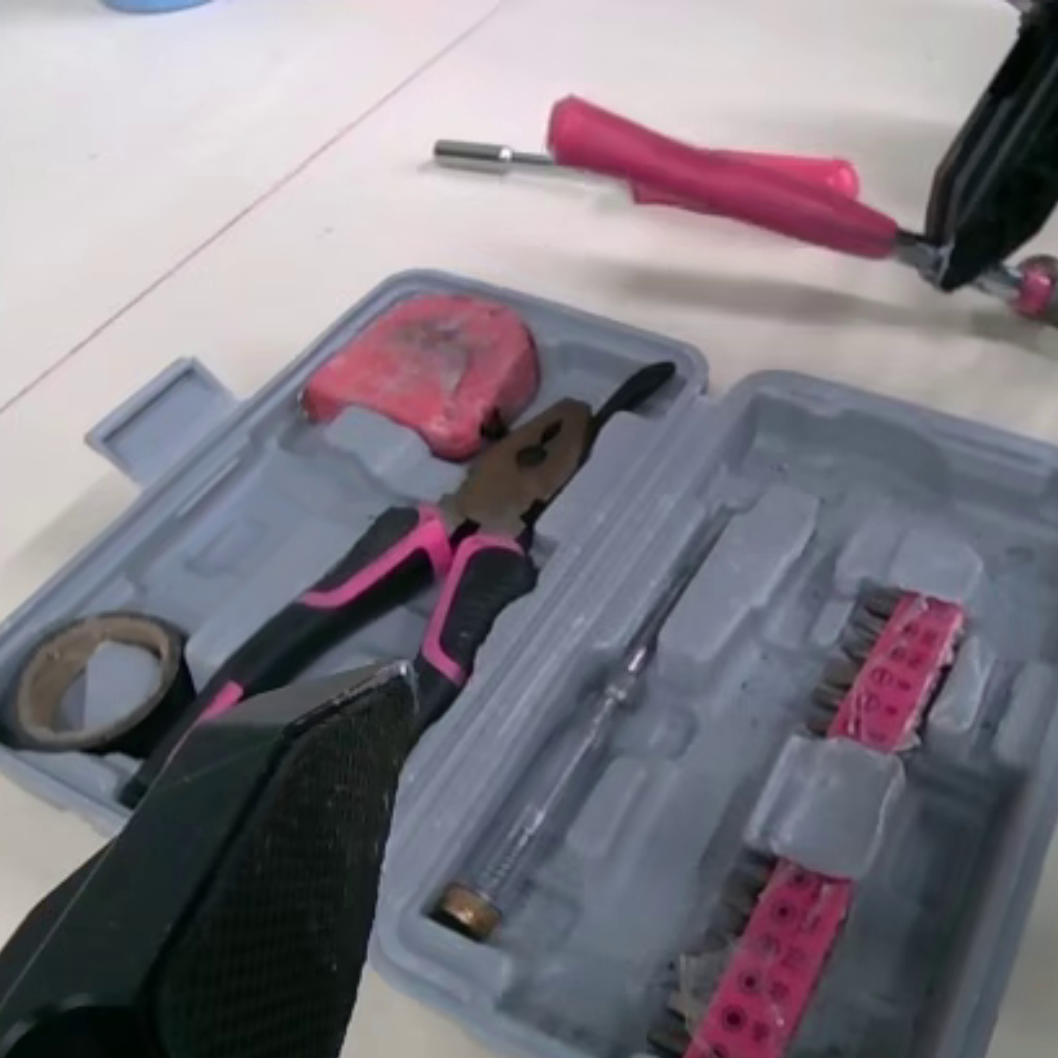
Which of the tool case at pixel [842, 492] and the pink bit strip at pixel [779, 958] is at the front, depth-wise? The pink bit strip.
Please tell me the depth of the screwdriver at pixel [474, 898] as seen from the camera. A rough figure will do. Approximately 21 cm.
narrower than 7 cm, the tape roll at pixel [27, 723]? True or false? True.
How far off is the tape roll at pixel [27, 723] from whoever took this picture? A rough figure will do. Approximately 25 cm.
